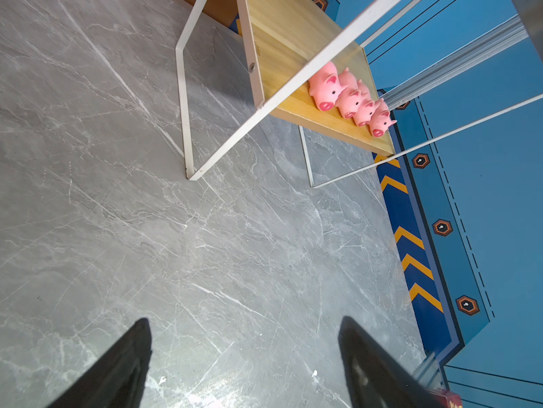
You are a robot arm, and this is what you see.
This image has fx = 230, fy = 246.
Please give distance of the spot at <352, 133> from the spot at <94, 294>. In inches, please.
12.9

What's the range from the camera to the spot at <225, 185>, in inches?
13.5

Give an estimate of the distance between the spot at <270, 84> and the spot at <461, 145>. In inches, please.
29.0

